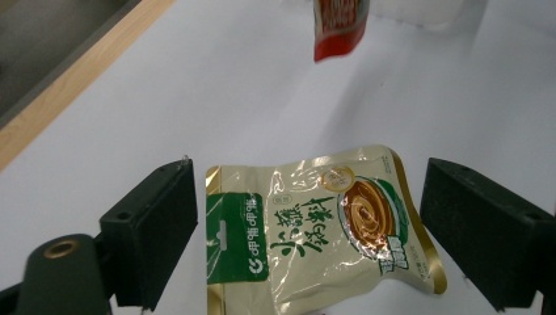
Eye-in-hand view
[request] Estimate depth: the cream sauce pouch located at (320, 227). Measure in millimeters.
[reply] About 231 millimeters
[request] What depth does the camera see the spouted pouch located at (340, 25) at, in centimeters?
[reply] About 18.3 centimeters
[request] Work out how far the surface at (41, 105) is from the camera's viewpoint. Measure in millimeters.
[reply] About 383 millimeters
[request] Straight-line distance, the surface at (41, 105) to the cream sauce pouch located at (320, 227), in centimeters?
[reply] About 40.7 centimeters
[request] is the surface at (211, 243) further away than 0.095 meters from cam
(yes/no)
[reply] Yes
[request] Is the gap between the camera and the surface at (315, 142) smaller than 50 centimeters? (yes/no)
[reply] Yes
